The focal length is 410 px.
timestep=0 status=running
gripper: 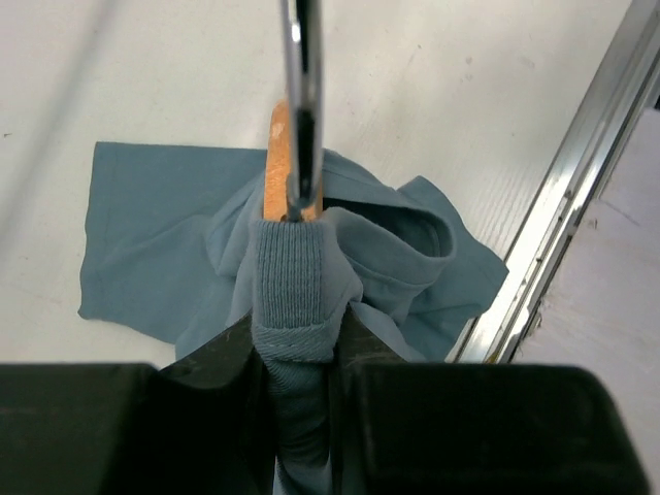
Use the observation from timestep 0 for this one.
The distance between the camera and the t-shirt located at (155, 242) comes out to 41cm.
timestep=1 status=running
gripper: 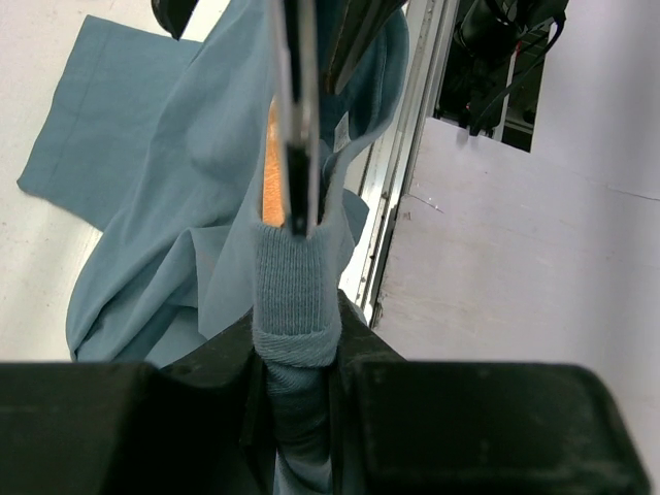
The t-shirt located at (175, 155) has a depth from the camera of 37cm.
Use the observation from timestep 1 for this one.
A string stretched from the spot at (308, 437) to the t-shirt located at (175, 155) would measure 33cm.
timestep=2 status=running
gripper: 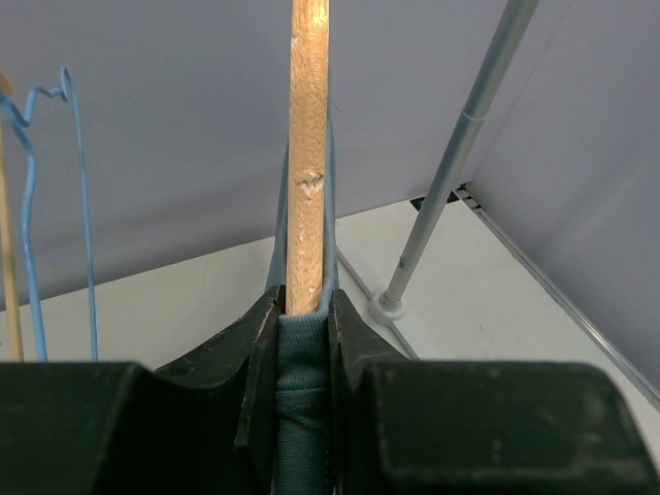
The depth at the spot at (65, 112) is 42cm.
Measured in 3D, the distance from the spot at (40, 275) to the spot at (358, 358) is 63cm.
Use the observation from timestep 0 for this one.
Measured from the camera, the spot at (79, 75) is 44cm away.
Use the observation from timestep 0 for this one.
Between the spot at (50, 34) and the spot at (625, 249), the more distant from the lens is the spot at (50, 34).
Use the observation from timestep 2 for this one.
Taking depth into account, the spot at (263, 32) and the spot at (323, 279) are 42cm apart.
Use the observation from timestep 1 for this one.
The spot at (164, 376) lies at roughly 4cm from the camera.
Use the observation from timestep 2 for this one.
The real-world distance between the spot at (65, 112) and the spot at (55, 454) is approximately 49cm.
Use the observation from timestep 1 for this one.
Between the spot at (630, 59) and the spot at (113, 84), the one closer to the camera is the spot at (113, 84).
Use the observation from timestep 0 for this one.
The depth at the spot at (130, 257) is 41cm.
